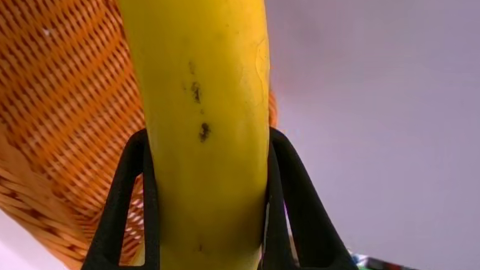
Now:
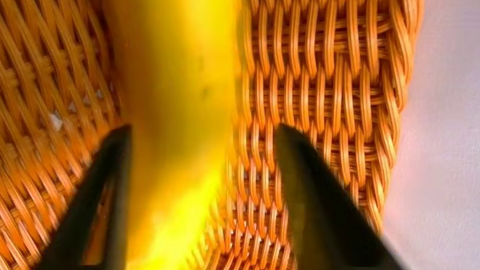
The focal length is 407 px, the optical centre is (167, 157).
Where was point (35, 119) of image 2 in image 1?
[35, 31]
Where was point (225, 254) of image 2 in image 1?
hidden
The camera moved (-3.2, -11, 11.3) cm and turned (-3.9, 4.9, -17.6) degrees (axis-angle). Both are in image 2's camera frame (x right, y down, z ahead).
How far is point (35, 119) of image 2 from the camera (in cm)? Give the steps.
Same point in image 1: (35, 31)
Lens distortion: small
Corrected for the turn = (35, 31) rotated by (3.9, -4.9, 17.6) degrees = (43, -46)
Disparity in y = -46 - 119 = -165 px
Pixels from centre = -46 - 157 = -203 px
Depth = (focal length · move down - pixels from centre · move ahead) / disparity = (407 · (-11) - (-203) · 11.3) / (-165) = (-4477 - (-2293.9)) / (-165) = -2183.1 / (-165) = 13.2 cm
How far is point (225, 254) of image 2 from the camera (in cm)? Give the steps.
Same point in image 1: hidden, so can't triangulate
Depth by eye ≈ 23.3 cm
